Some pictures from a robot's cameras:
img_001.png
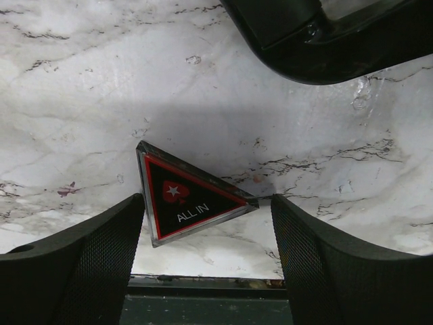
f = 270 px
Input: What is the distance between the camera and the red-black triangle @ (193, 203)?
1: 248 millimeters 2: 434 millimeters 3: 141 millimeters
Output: 3: 141 millimeters
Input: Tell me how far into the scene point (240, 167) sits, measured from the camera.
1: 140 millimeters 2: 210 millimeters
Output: 1: 140 millimeters
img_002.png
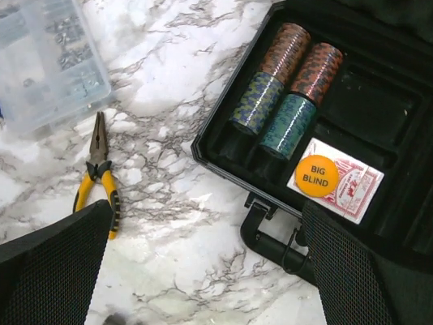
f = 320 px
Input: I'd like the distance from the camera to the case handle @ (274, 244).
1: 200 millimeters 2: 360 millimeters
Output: 2: 360 millimeters
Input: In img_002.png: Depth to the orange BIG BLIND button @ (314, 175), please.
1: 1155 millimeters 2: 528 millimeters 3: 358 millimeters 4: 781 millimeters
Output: 3: 358 millimeters
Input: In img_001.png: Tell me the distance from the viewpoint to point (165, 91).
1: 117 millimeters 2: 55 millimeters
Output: 1: 117 millimeters
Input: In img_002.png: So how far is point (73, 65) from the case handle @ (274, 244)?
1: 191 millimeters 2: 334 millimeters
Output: 2: 334 millimeters
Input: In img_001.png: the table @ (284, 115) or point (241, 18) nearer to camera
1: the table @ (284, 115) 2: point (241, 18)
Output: 2: point (241, 18)
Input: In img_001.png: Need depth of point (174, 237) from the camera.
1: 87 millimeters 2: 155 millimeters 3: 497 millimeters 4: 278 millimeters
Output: 2: 155 millimeters
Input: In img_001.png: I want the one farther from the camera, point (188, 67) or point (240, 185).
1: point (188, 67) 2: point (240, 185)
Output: 2: point (240, 185)
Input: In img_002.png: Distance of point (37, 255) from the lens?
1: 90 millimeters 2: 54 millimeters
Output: 1: 90 millimeters
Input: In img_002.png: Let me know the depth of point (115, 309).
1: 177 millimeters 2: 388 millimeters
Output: 2: 388 millimeters
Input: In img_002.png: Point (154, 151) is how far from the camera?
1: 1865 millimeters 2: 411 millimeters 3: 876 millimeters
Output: 2: 411 millimeters
